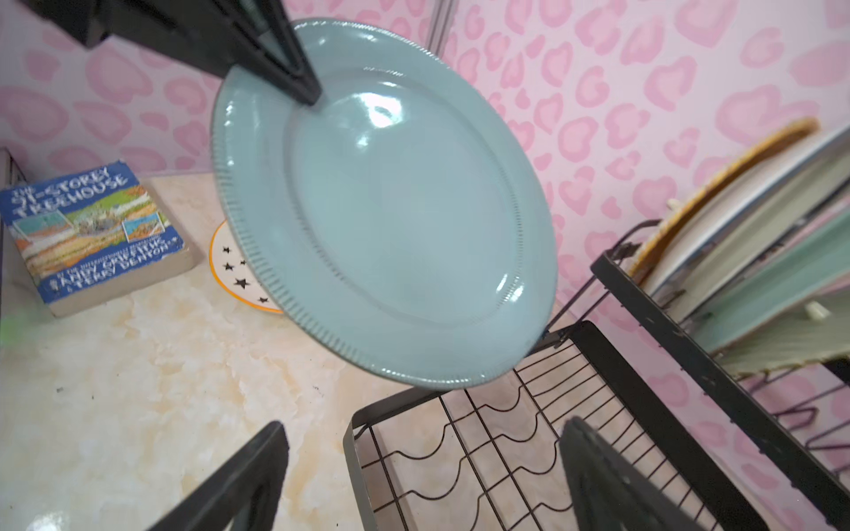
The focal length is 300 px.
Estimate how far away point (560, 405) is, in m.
0.430
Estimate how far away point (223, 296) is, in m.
0.389
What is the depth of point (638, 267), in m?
0.240
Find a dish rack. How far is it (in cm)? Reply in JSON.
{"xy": [580, 366], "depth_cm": 49.6}
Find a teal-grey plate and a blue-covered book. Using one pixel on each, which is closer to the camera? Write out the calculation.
Teal-grey plate: pixel (382, 194), depth ~ 17.5 cm
Blue-covered book: pixel (98, 242), depth ~ 35.4 cm
Compare the depths: 17.5 < 35.4
Answer: teal-grey plate
